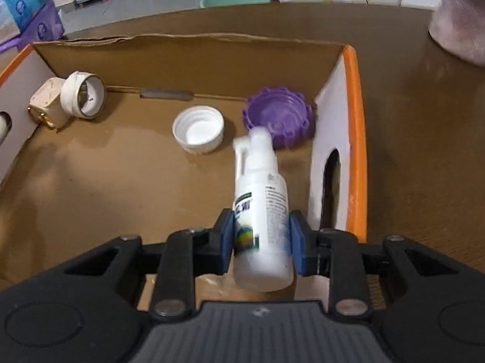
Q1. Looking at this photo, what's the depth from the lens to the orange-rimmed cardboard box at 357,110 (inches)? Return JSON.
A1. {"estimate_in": 6.9}

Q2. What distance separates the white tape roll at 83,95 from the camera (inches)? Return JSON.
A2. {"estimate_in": 9.8}

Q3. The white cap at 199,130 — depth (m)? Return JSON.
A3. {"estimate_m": 0.238}

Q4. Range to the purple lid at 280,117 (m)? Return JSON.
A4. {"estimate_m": 0.236}

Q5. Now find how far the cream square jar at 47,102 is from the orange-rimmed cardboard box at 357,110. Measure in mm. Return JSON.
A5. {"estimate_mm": 271}

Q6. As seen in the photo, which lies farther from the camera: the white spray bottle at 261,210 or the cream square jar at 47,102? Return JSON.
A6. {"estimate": "cream square jar"}

